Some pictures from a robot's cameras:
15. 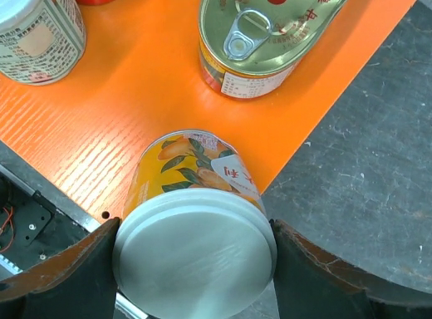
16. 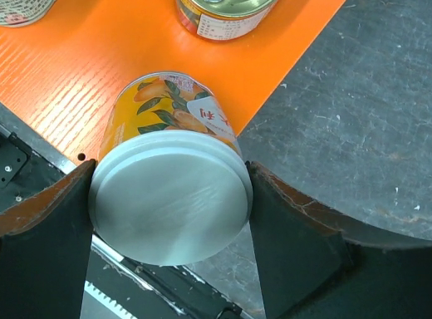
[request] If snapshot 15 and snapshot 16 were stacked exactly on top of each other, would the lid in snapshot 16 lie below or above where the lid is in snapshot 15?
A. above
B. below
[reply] A
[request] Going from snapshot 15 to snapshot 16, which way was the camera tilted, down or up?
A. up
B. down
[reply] B
